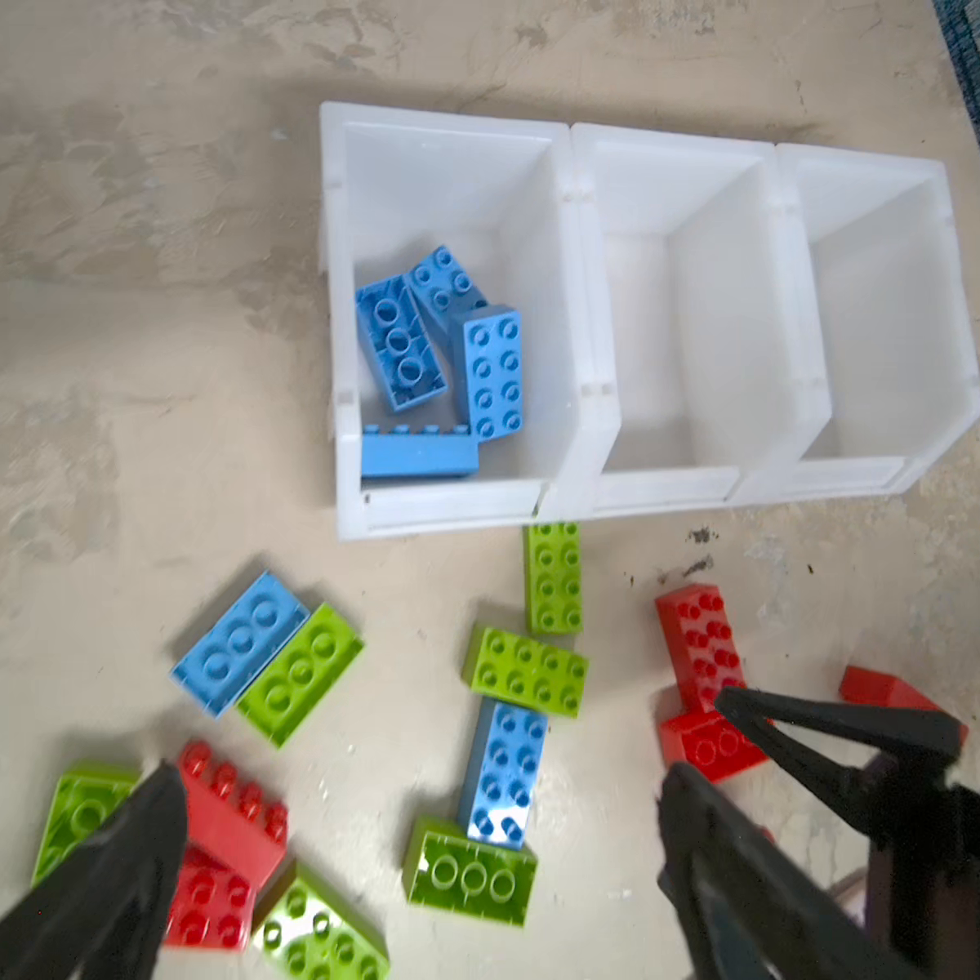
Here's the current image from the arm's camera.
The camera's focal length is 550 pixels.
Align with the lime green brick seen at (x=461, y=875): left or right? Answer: Right, judging by the image.
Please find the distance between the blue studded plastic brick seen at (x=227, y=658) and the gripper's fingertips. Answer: I'd put it at 20.4 cm.
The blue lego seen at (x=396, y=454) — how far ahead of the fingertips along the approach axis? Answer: Something like 19.0 cm.
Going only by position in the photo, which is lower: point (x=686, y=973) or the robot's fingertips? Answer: Point (x=686, y=973) is lower in the photo.
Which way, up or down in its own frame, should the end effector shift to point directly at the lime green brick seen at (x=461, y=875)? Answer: In the gripper's own frame, pointing straight at the lime green brick seen at (x=461, y=875) requires the gripper to move down.
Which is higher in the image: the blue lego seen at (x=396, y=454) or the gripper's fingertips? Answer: The blue lego seen at (x=396, y=454) is higher in the image.
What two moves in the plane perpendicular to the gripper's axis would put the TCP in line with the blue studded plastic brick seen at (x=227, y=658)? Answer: You'd move 9.4 cm to the left and 11.0 cm down.
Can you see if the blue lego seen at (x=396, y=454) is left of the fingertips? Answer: yep
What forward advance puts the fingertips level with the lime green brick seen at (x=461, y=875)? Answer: Close to 10.1 cm.
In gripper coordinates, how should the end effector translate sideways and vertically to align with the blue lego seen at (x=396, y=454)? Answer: To line the gripper up with the blue lego seen at (x=396, y=454) in its own frame, it should move 1.0 cm to the left and 2.8 cm down.
